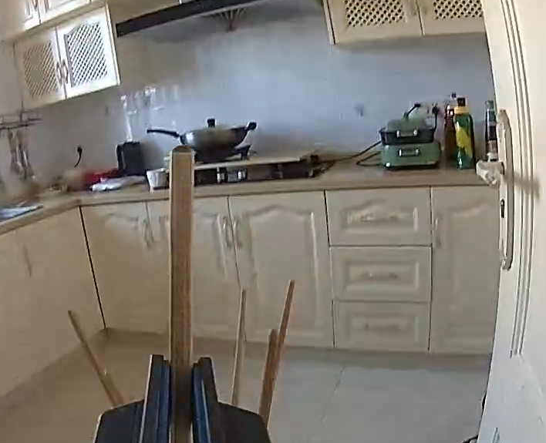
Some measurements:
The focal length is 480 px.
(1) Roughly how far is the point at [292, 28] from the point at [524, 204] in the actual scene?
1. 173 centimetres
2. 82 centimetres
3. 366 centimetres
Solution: 1.
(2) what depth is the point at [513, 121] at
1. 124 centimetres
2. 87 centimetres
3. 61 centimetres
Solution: 3.
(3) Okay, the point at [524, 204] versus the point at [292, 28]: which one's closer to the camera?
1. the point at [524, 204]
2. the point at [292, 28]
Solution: 1.
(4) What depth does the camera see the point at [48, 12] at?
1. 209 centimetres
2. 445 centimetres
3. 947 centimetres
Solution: 1.
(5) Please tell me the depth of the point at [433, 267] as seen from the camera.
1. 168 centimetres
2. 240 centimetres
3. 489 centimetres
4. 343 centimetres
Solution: 1.
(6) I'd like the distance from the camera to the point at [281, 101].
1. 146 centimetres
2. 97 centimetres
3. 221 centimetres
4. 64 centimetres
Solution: 3.
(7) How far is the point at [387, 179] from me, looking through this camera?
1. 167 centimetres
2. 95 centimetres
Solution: 1.
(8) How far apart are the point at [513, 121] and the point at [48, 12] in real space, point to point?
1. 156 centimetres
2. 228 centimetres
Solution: 2.
